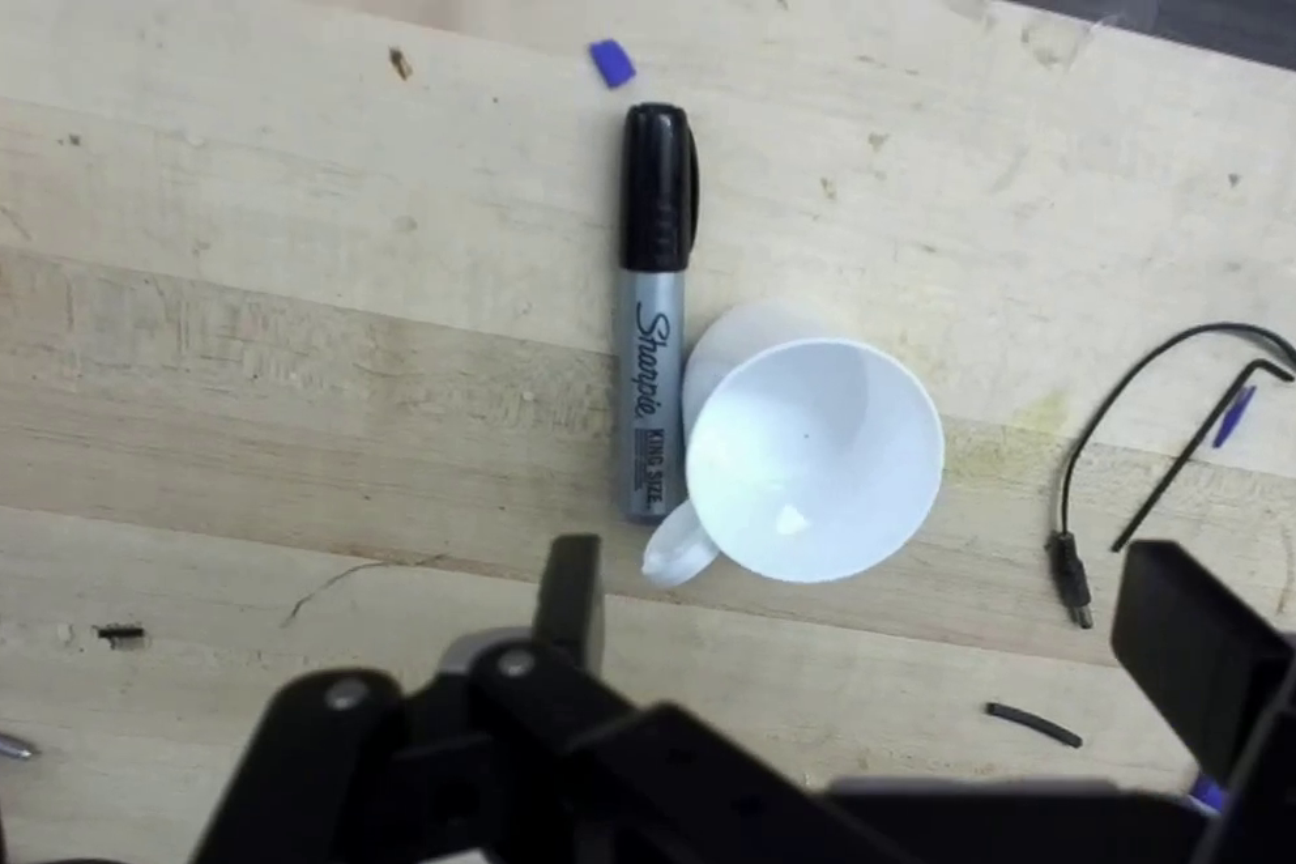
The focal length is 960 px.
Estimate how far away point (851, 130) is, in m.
0.314
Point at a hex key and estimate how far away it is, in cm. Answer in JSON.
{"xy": [1156, 497], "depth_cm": 36.9}
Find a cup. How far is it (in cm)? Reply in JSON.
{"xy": [815, 456], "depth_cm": 34.0}
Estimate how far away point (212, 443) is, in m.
0.337
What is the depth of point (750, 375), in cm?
32.4
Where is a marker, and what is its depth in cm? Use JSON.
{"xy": [651, 327], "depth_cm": 31.0}
